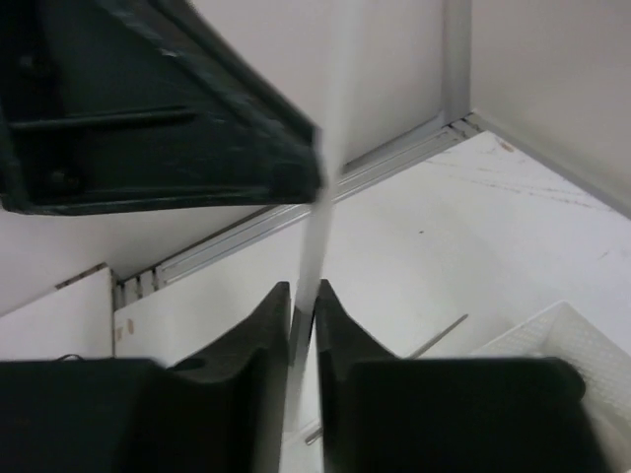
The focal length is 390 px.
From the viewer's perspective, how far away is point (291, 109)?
0.102m

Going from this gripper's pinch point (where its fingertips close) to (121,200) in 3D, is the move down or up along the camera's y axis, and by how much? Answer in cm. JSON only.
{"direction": "up", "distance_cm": 3.0}

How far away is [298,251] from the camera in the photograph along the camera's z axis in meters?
0.599

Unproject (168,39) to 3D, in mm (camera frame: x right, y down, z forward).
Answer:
(-35, -47, 91)

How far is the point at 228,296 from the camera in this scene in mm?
577

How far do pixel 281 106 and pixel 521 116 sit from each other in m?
0.655

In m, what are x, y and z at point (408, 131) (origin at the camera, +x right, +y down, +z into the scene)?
(0.181, -0.214, 0.773)

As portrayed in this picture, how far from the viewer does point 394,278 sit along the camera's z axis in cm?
52.1

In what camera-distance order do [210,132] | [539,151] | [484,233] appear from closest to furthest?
[210,132], [484,233], [539,151]

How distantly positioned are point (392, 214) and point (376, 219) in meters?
0.027

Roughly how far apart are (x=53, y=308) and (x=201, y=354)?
709mm

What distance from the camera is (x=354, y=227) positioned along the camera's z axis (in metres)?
0.602

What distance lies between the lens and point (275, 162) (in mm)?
95

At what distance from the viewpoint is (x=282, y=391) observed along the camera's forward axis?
11.3cm

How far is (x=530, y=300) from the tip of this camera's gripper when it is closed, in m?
0.401

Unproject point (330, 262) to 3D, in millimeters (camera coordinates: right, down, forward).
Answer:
(19, 34, 567)

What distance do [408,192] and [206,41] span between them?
54.9 centimetres

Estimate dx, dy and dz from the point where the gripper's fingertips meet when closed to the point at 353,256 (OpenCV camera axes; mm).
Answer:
(57, 6, 414)

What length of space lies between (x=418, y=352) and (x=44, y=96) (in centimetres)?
42.6

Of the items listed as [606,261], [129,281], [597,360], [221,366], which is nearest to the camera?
[221,366]

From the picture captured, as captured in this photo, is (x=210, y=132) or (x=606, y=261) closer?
(x=210, y=132)

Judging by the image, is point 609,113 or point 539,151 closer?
point 609,113

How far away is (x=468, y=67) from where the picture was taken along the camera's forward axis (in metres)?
0.696

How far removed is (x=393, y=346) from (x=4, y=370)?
0.456 meters

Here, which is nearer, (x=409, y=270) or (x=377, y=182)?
(x=409, y=270)

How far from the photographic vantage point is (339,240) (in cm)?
59.1

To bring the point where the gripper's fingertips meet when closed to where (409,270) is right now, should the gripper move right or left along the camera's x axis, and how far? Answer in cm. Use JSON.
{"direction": "right", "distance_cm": 12.9}
